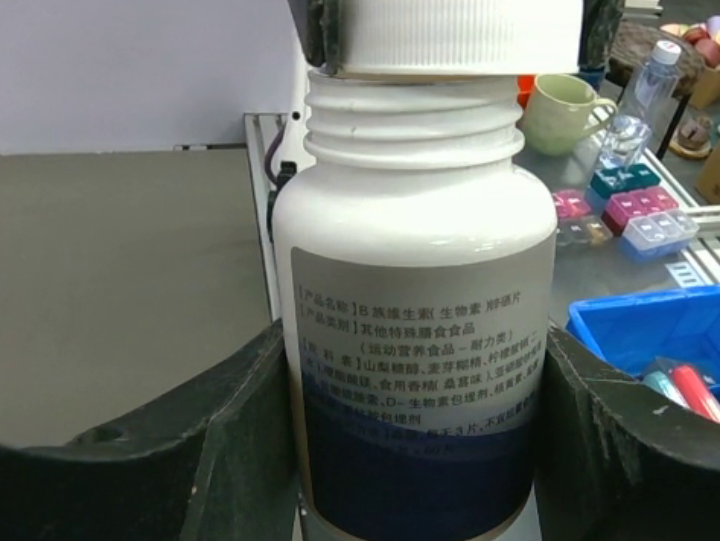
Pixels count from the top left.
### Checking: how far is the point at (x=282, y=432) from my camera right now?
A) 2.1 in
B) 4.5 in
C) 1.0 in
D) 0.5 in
B) 4.5 in

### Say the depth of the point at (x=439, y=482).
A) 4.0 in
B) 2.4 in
A) 4.0 in

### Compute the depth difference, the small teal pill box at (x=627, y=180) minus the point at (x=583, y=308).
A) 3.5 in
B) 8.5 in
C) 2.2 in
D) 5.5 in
B) 8.5 in

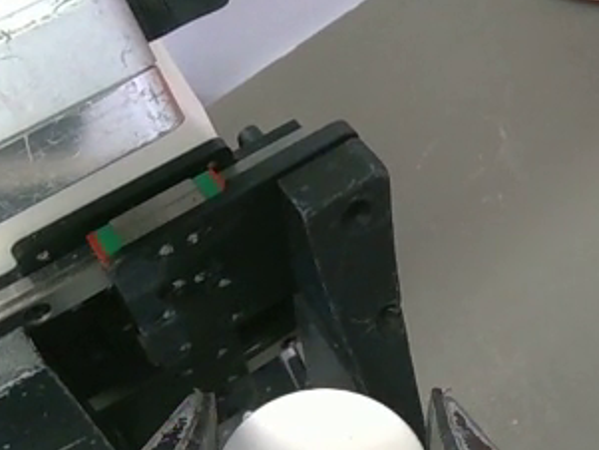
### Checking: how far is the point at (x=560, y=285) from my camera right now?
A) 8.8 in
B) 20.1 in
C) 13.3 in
B) 20.1 in

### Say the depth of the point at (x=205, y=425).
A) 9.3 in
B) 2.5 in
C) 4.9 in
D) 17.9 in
C) 4.9 in

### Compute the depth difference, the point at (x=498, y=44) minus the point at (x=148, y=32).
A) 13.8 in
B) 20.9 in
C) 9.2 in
B) 20.9 in

